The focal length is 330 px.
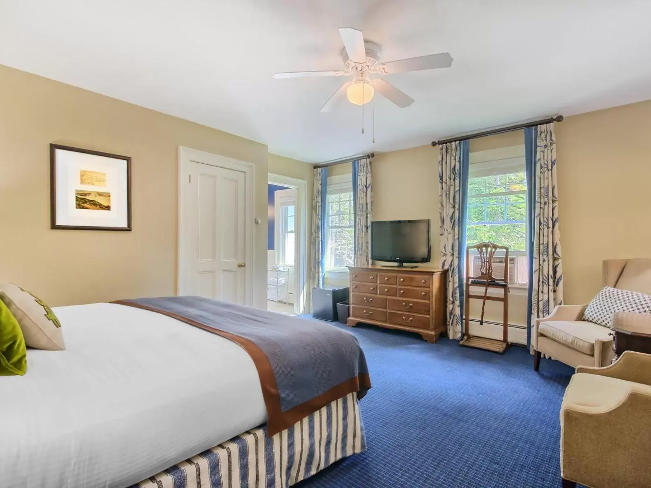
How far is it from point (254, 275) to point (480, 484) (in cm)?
330

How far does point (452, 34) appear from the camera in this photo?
7.08ft

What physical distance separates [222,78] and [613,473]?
3319 mm

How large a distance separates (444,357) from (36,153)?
4204 mm

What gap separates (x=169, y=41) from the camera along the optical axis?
7.22 feet

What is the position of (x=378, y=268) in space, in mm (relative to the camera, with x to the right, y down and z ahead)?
(713, 335, 4522)

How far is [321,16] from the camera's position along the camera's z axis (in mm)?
1980

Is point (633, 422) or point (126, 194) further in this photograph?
point (126, 194)

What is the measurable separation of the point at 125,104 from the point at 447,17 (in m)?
2.91

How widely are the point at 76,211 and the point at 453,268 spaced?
409cm

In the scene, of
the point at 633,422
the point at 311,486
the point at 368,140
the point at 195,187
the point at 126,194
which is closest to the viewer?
the point at 633,422

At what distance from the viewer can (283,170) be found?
521 centimetres

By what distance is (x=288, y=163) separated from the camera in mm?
5291

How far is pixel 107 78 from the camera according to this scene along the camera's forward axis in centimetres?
270

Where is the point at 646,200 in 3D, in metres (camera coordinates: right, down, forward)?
(3.06, -0.41, 3.22)

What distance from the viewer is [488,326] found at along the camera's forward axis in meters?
4.18

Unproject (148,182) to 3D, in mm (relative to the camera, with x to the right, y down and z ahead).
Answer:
(-1809, -621, 3331)

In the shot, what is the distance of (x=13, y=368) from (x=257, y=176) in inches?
141

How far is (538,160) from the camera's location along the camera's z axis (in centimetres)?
365

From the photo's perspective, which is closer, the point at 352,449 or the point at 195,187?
the point at 352,449

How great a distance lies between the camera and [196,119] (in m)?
3.63

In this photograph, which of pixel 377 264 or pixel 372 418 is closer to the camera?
pixel 372 418

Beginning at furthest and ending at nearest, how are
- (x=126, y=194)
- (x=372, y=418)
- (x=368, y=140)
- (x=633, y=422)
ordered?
1. (x=368, y=140)
2. (x=126, y=194)
3. (x=372, y=418)
4. (x=633, y=422)
